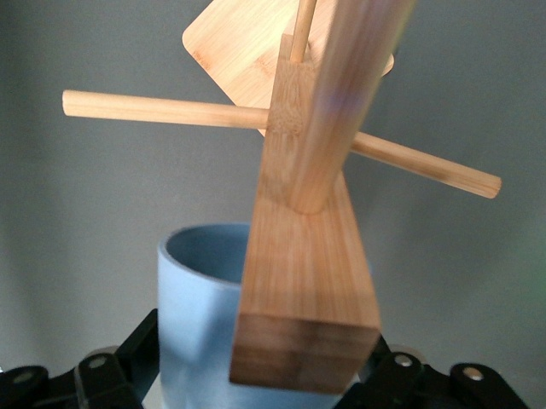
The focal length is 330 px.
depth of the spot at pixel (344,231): 3.3 inches
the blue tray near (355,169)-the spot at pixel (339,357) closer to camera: no blue tray in this image
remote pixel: no remote in view
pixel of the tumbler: (200,314)
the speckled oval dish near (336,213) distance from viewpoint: speckled oval dish not found
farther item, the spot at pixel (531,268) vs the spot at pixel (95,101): the spot at pixel (531,268)
